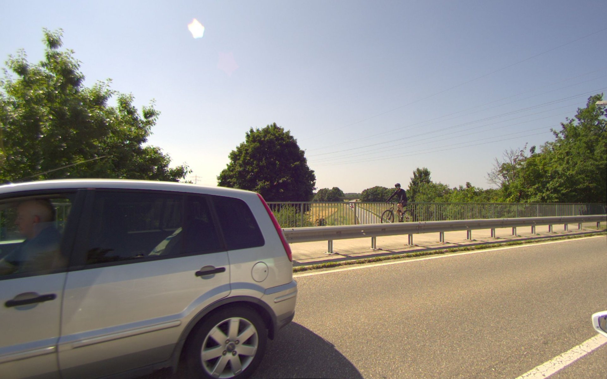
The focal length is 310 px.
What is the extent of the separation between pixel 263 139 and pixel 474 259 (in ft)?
115

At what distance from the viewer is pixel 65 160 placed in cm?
1013

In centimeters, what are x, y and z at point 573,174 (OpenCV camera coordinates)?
(2188, -136, 2539)

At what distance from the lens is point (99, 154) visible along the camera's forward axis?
11.1 meters

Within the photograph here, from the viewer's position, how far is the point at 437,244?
8385mm

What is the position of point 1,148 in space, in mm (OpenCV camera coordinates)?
(-9447, -1296, 9669)

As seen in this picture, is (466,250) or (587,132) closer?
(466,250)

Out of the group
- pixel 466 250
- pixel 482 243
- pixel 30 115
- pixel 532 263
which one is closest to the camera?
pixel 532 263

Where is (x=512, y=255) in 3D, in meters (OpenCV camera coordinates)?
(4.95, 1.48, 7.46)

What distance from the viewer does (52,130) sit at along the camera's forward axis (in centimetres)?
888

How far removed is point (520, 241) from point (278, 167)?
112ft

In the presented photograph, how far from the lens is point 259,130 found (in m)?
41.1

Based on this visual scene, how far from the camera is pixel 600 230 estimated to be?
1296 centimetres

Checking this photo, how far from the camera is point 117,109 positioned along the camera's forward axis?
12048mm

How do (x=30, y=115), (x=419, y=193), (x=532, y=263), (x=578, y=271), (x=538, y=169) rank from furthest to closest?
1. (x=419, y=193)
2. (x=538, y=169)
3. (x=30, y=115)
4. (x=532, y=263)
5. (x=578, y=271)

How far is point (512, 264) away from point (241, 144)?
36.4m

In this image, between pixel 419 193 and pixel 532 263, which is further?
pixel 419 193

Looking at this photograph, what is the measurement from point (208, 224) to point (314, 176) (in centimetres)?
5278

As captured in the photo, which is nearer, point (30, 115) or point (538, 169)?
point (30, 115)

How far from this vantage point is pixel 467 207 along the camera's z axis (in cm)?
1673

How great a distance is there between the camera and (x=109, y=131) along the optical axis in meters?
10.2

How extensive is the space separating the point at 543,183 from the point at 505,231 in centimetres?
1761

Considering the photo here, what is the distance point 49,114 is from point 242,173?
29.6 meters
